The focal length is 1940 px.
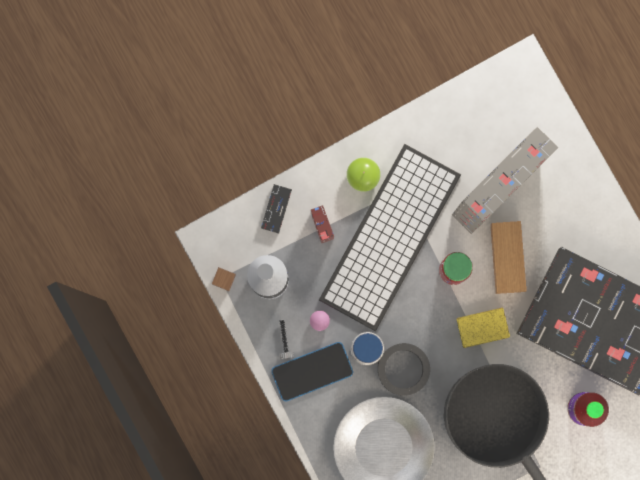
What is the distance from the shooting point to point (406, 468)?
3832mm

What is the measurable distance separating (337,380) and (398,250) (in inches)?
11.24

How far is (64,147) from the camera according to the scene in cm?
459.6

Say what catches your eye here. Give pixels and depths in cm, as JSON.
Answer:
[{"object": "pot", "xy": [497, 417], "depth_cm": 384.1}, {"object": "jar", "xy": [367, 348], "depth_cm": 371.7}]

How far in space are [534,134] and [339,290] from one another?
535 mm

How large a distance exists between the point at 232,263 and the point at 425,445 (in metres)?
0.53

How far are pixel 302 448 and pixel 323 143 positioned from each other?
0.99 metres

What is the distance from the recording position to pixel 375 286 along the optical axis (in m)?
3.85

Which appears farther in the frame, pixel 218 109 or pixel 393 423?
pixel 218 109

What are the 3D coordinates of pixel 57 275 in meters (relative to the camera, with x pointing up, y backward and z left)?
(-0.084, -4.574, 0.620)

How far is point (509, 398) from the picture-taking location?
3.84 metres

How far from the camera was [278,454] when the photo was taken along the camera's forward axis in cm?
454.3

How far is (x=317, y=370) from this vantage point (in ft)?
12.61

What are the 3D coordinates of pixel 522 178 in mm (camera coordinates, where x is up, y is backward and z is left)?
(114, -3579, -375)

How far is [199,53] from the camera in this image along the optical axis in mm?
4613

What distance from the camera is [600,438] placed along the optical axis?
3842 mm

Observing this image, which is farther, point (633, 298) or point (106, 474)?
point (106, 474)
